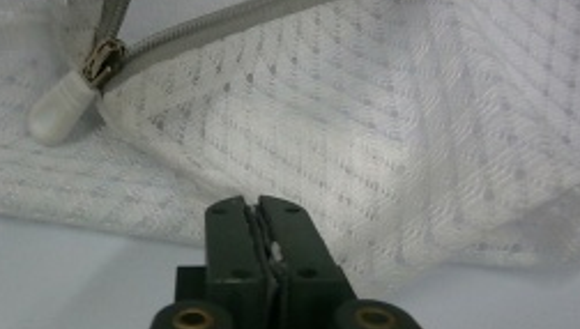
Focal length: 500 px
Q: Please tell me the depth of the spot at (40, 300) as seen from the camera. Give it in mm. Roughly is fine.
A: Roughly 108 millimetres from the viewpoint.
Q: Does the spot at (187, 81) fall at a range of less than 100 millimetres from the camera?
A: no
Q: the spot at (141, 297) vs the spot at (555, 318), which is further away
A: That's the spot at (555, 318).
